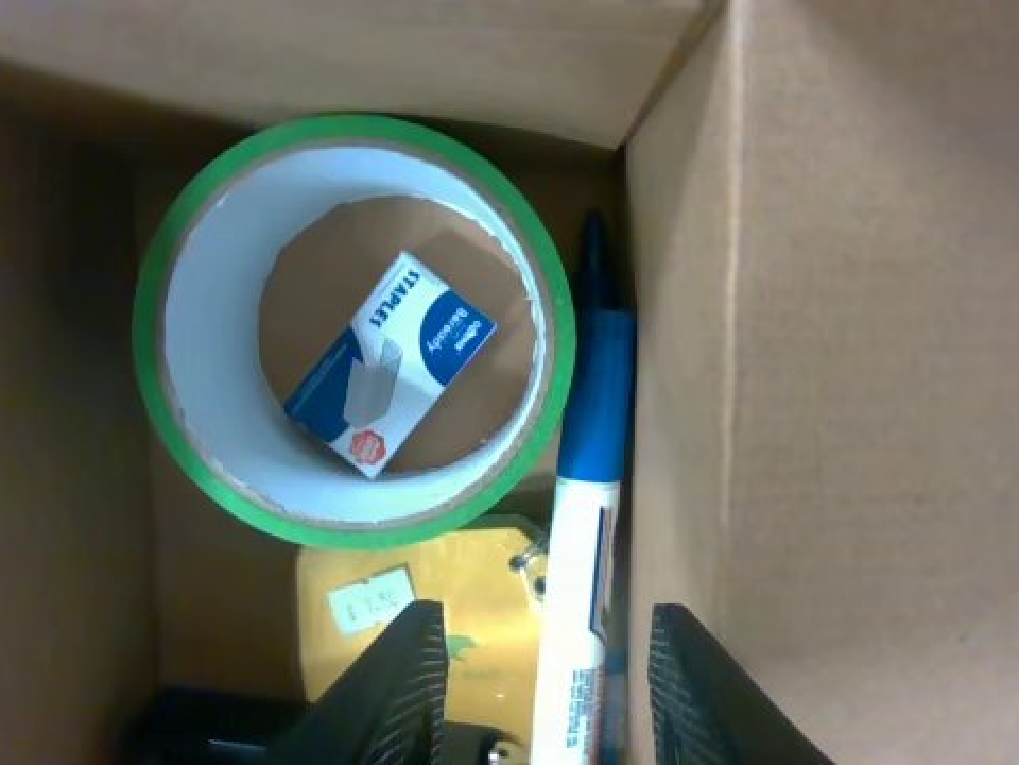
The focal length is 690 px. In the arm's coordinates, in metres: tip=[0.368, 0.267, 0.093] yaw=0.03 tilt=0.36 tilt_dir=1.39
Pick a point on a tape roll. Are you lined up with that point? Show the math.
Tape roll: pixel (323, 162)
Spot straight below the gripper: (525, 478)
Error right in the image: about -0.044 m
Error up in the image: about 0.076 m
Image right, in the arm's axes = (cos(yaw), sin(yaw)) = (cos(0.03), sin(0.03)) = (1.000, 0.030)
Image up, in the arm's axes = (-sin(yaw), cos(yaw)) = (-0.030, 1.000)
Move = error right * image right + error up * image up = -0.044 * (1.000, 0.030) + 0.076 * (-0.030, 1.000) = (-0.046, 0.075) m
New position = tip + move = (0.368, 0.267) + (-0.046, 0.075) = (0.322, 0.342) m
Length of the move = sqrt((-0.046)^2 + 0.075^2) = 0.088 m
Lined up (within 0.02 m)? 0.088 >= 0.02, so no
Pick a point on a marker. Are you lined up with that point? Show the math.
Marker: pixel (591, 460)
Spot straight below the gripper: (525, 478)
Error right in the image: about 0.013 m
Error up in the image: about 0.013 m
Image right, in the arm's axes = (cos(yaw), sin(yaw)) = (cos(0.03), sin(0.03)) = (1.000, 0.030)
Image up, in the arm's axes = (-sin(yaw), cos(yaw)) = (-0.030, 1.000)
Move = error right * image right + error up * image up = 0.013 * (1.000, 0.030) + 0.013 * (-0.030, 1.000) = (0.013, 0.013) m
New position = tip + move = (0.368, 0.267) + (0.013, 0.013) = (0.381, 0.280) m
Length of the move = sqrt(0.013^2 + 0.013^2) = 0.018 m
Lined up (within 0.02 m)? 0.018 < 0.02, so yes
